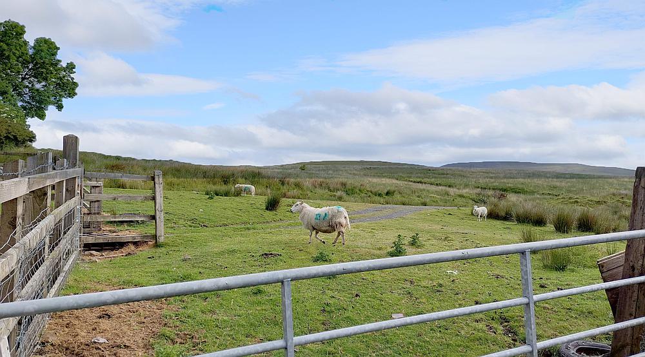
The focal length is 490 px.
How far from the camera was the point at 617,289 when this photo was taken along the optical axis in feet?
16.3

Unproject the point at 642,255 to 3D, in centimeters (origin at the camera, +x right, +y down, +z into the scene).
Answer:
(302, 73, 461)

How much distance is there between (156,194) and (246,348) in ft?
35.4

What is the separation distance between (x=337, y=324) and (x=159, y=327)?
2.11m

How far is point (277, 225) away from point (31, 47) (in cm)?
3521

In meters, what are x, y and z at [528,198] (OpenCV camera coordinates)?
(12.22, 1.17, 28.95)

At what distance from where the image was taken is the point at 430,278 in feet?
26.3

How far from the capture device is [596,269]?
9.36 metres

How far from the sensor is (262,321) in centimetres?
597

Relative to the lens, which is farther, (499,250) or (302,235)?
(302,235)

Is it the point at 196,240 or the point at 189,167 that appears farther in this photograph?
the point at 189,167

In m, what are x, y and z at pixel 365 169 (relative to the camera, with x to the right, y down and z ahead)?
(6.71, -1.46, 76.38)

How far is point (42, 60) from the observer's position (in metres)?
40.9

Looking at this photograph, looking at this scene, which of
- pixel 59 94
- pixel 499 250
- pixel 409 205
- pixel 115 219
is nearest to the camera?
pixel 499 250

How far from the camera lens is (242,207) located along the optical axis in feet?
63.8

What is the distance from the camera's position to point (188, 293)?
218 centimetres

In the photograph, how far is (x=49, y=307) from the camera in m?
1.93

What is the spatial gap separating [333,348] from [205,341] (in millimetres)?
1422

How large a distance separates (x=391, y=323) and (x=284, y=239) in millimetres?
9434

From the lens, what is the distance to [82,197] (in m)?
11.2

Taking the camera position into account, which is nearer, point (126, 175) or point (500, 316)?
point (500, 316)

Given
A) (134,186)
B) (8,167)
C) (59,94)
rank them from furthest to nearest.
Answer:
(59,94) → (134,186) → (8,167)

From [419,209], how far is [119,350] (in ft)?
70.6
